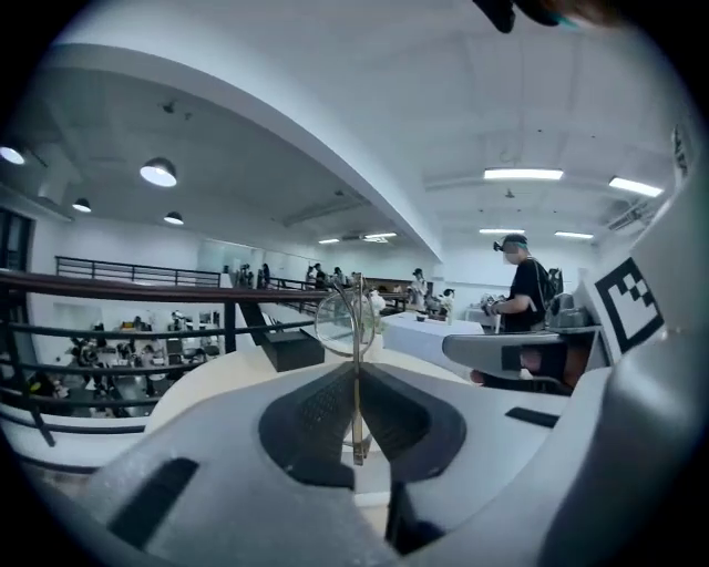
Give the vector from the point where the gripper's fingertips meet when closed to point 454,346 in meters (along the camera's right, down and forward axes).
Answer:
(0.086, 0.007, 0.028)

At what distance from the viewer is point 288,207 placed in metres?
4.594

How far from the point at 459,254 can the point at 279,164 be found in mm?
5481

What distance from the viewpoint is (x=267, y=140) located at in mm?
2099

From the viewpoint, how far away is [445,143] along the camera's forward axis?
2.015 metres

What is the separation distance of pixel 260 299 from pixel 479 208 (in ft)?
16.721

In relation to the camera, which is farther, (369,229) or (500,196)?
(369,229)

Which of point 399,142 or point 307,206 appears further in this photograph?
point 307,206

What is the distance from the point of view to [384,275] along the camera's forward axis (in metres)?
5.762

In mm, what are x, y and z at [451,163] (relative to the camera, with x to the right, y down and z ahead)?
(1758, -2164, 2420)

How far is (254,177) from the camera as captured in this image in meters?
3.094

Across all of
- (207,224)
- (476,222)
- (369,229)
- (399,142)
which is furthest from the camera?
(369,229)

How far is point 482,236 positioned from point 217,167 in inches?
288.58

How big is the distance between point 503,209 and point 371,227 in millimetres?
4007

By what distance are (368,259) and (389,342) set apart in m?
4.908

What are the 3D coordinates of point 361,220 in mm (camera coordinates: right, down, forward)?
(218, -1940, 5125)

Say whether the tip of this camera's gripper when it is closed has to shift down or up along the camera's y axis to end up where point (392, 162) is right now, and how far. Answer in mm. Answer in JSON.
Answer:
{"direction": "up", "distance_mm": 1697}

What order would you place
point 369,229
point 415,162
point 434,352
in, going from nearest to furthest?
point 434,352, point 415,162, point 369,229

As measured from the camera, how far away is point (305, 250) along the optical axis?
5.777 metres

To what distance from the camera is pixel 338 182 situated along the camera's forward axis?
3.367m

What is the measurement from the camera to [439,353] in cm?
112.2

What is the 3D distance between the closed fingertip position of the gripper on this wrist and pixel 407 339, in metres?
1.324

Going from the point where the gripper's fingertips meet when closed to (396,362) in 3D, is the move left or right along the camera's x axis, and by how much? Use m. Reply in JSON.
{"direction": "right", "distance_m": 0.179}

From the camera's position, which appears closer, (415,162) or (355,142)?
(355,142)

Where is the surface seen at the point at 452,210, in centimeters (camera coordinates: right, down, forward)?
(265.9, -193.7, 398.3)

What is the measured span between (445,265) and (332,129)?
510.4cm

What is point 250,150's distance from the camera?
2.266 meters
